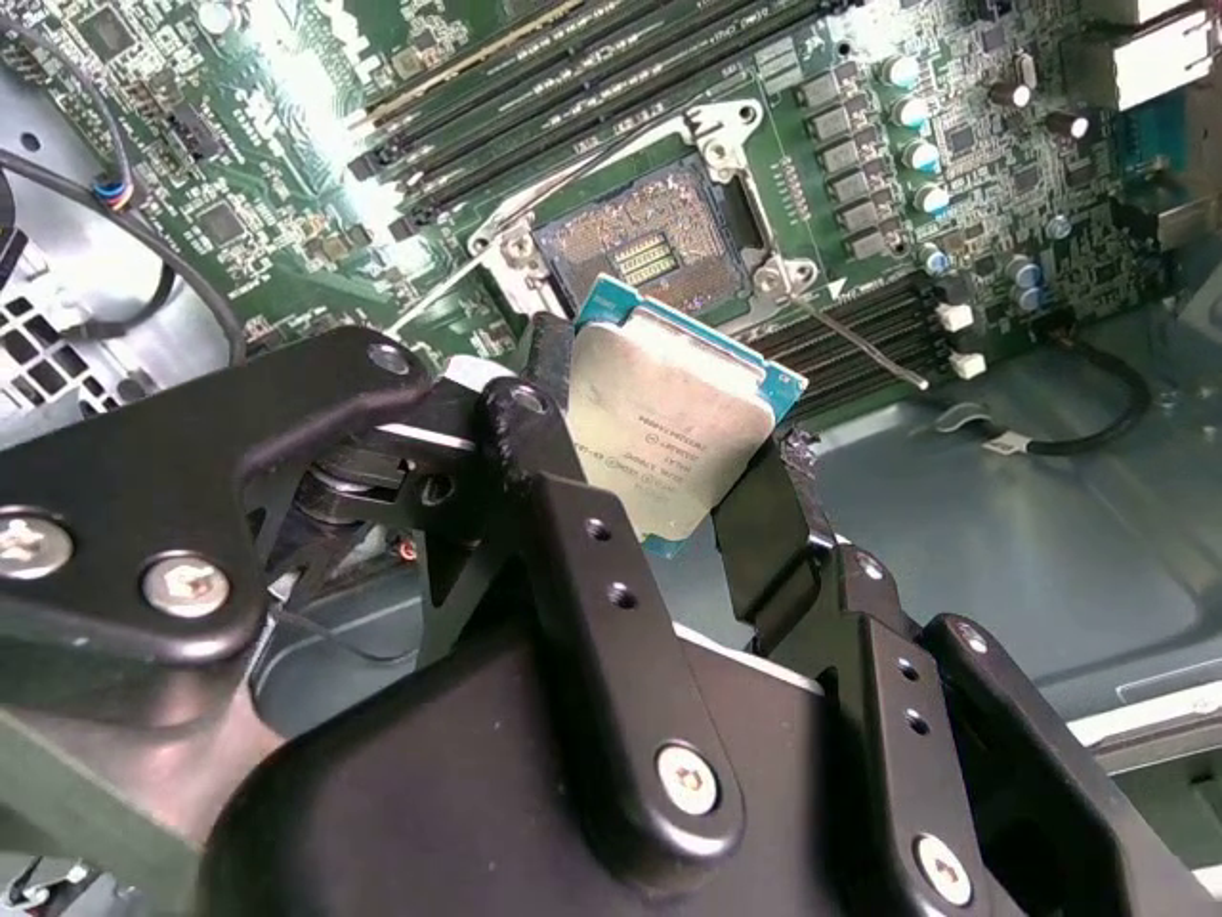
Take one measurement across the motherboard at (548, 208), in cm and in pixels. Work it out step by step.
Real size ≈ 32.1 cm
Edges: (140, 208), (1148, 208)
Size in the image = 1148 − 140 = 1008 px
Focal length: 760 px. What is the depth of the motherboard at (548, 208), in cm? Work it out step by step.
Distance = focal length × real size / size in the image = 760 × 32.1 / 1008 = 24.2 cm
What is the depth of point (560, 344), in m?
0.133
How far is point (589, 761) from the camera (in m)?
0.063
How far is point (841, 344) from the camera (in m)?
0.270
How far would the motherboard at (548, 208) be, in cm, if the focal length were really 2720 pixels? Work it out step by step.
Distance = focal length × real size / size in the image = 2720 × 32.1 / 1008 = 86.6 cm
